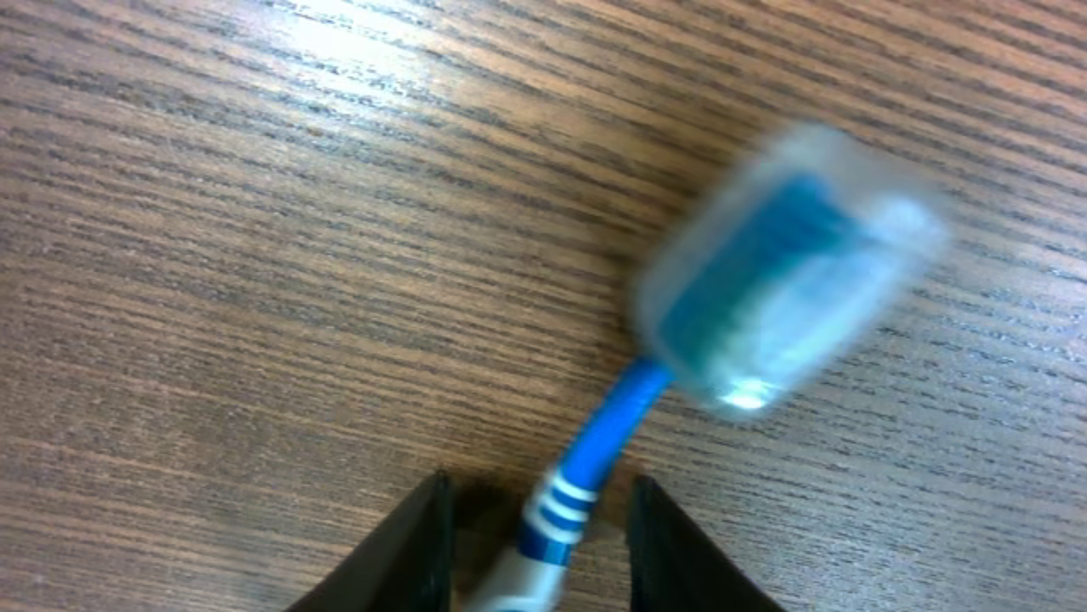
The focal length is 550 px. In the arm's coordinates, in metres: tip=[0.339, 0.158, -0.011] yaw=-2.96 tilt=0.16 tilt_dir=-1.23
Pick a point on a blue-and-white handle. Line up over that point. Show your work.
Blue-and-white handle: pixel (522, 585)
Spot straight below the gripper: (538, 502)
Offset right in the picture ≈ -0.002 m
Offset up in the picture ≈ -0.016 m
Picture right, in the arm's axes = (cos(yaw), sin(yaw)) = (cos(-2.96), sin(-2.96)) = (-0.984, -0.181)
Picture up, in the arm's axes = (-sin(yaw), cos(yaw)) = (0.181, -0.984)
Move = offset right × picture right + offset up × picture up = -0.002 × (-0.984, -0.181) + (-0.016) × (0.181, -0.984) = (-0.001, 0.016) m
Target = tip + move = (0.339, 0.158) + (-0.001, 0.016) = (0.338, 0.174) m
Distance to move = √((-0.001)² + 0.016²) = 0.016 m
Lined up before the move (within 0.02 m)? 0.016 < 0.02, so yes
